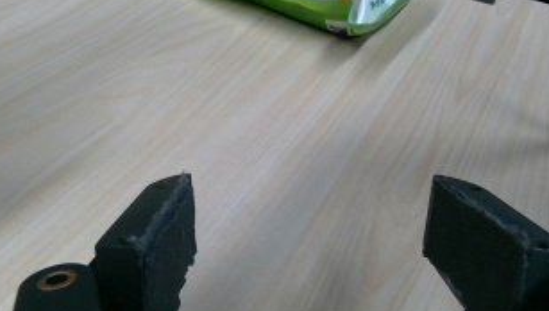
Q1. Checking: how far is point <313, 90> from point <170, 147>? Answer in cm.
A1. 9.8 cm

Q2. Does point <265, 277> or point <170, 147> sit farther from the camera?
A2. point <170, 147>

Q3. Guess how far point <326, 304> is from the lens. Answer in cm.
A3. 15.1 cm

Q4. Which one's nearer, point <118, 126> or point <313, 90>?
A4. point <118, 126>

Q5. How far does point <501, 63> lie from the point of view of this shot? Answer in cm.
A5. 28.9 cm

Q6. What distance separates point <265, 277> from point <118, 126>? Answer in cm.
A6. 12.0 cm

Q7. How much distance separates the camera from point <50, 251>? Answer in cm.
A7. 16.0 cm

